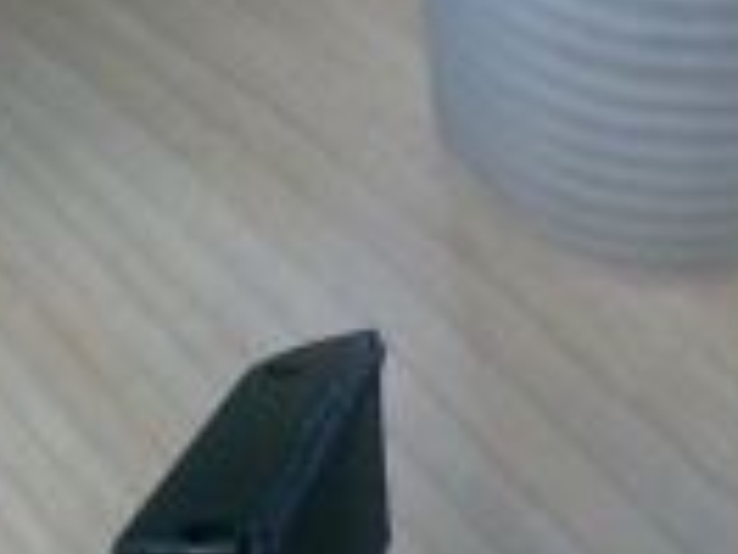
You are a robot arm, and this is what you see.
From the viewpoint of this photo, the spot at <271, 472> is 7.9 cm away.
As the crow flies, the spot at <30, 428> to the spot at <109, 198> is 3.9 cm.
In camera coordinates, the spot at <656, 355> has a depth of 16.0 cm.
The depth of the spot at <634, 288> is 16.7 cm.
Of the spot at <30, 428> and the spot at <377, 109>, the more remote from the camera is the spot at <377, 109>.
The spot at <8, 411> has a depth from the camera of 16.5 cm.
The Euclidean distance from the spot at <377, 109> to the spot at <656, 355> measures 6.1 cm.
